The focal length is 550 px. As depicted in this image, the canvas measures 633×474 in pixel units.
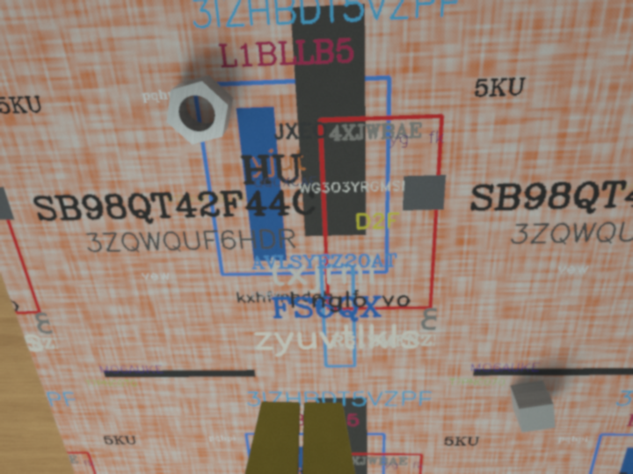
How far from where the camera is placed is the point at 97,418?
0.444 metres

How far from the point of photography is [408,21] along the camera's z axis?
294mm

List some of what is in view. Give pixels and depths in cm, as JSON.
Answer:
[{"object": "nut", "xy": [189, 123], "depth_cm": 31.5}, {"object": "cube", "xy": [533, 406], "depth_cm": 38.6}]

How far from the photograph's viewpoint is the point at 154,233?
1.186 feet

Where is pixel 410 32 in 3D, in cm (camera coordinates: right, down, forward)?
(5.1, -11.1, 29.6)

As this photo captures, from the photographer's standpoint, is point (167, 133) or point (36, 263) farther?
point (36, 263)

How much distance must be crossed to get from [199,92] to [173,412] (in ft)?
0.866

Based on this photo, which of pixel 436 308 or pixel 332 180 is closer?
pixel 332 180

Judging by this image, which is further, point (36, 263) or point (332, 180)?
point (36, 263)

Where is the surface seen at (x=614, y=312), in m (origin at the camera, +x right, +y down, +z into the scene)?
(0.204, 0.052, 0.374)

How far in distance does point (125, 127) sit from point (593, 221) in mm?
295

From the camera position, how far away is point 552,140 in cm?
32.0

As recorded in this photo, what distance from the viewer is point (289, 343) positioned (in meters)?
0.399

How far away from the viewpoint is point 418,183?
1.104ft

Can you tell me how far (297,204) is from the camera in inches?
13.66

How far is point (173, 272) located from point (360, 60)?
0.188 m

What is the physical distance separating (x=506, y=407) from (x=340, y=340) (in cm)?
14.2

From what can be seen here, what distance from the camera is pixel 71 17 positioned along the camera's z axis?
30.0 centimetres
